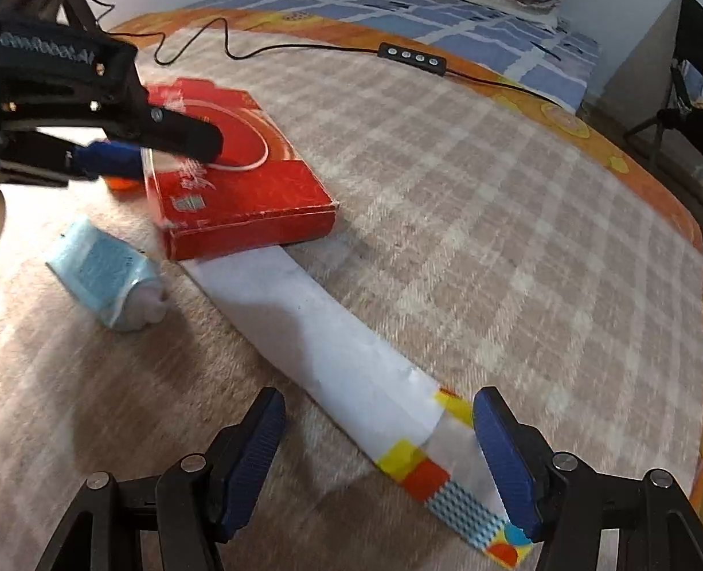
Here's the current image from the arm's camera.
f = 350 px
pixel of the long white wrapper - (329, 344)
point (166, 311) z distance from camera - 13.7 cm
measured depth of point (350, 563) - 9.4 cm
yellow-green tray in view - nope
